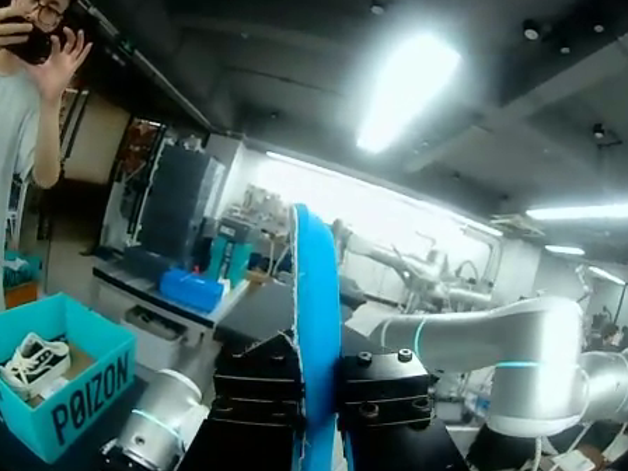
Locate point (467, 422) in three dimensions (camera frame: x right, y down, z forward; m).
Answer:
(1.055, 1.335, 1.563)

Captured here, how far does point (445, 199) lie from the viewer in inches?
177.81

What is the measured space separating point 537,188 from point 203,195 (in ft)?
13.244

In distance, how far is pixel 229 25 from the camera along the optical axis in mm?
2521

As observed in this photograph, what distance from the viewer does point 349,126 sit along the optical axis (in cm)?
393.4

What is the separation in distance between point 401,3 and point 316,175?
3.336 meters

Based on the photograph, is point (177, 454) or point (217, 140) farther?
point (217, 140)

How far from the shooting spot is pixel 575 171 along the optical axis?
237.5 cm

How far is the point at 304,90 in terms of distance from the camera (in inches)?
133.93

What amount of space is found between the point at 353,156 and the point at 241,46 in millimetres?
2499

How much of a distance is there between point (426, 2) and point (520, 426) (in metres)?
2.367

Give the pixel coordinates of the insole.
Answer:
[314,339]

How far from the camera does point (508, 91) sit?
1.867m

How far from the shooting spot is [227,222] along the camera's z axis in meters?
1.995

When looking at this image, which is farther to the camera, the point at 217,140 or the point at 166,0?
the point at 217,140

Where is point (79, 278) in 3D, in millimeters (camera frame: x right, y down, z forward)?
(-2780, 539, 2655)

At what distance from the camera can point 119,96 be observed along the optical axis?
3331 millimetres

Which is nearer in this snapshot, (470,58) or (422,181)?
(470,58)
